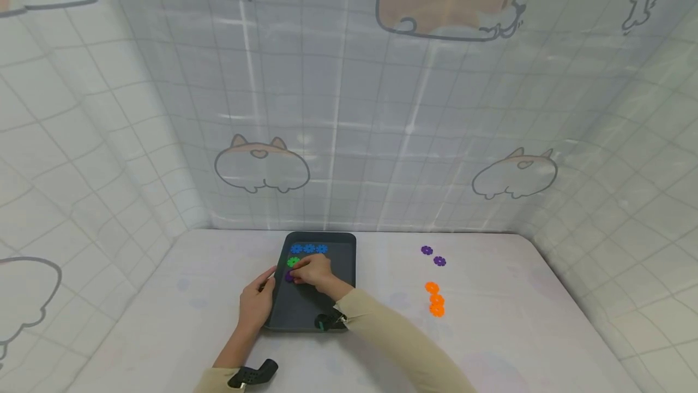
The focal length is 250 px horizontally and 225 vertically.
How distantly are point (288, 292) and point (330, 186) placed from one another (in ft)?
0.955

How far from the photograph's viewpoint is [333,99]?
48.3 centimetres

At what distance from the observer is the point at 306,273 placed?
1.739 ft

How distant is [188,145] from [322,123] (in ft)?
1.004

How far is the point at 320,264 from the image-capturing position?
1.856ft

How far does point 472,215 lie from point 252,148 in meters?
0.611

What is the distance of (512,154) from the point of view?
23.05 inches

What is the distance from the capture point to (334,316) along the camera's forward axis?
1.533 ft

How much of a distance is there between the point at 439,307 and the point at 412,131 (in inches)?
17.07

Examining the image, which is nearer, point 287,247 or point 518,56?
point 518,56

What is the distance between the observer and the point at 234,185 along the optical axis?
0.613m

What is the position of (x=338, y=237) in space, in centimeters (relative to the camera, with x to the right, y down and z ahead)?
(-5.5, 12.4, 68.9)

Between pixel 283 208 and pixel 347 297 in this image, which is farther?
pixel 283 208

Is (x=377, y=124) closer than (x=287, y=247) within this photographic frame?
Yes

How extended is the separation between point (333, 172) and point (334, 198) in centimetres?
8.8

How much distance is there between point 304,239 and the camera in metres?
0.683

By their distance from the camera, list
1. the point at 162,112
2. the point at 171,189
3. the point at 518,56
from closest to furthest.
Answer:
the point at 518,56, the point at 162,112, the point at 171,189

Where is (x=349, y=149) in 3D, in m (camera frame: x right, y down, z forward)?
(-0.020, -0.115, 0.558)

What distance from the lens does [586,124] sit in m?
0.540

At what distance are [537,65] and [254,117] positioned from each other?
53.7 cm

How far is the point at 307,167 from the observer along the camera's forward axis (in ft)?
1.910

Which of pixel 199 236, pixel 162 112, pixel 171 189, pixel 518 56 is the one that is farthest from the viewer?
pixel 199 236

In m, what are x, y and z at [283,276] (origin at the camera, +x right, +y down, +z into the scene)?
(-0.182, 0.214, 0.612)
